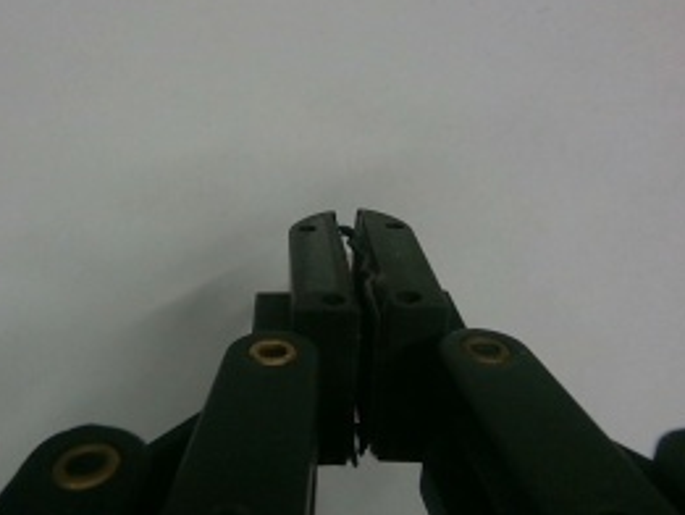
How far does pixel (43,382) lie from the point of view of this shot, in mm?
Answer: 129 mm
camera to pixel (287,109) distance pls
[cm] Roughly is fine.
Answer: 17 cm
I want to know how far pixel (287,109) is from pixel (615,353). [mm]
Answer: 110 mm
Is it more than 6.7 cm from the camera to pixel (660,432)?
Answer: Yes
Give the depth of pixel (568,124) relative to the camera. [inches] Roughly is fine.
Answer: 7 in
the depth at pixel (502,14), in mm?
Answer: 194 mm
